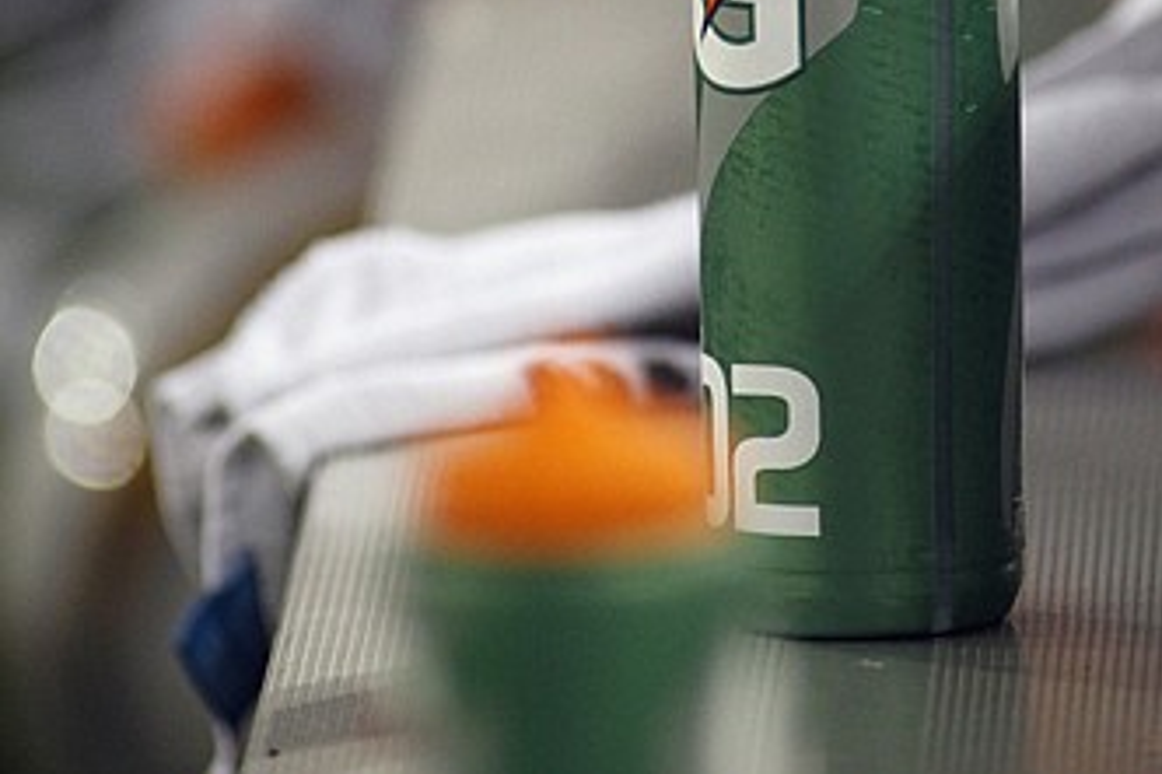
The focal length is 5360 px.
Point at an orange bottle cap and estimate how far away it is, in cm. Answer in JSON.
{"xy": [572, 478], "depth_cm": 114.8}
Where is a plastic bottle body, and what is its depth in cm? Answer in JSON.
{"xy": [862, 190], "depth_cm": 133.7}
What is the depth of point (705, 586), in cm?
114.9
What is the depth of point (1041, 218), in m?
1.599
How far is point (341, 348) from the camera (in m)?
1.598
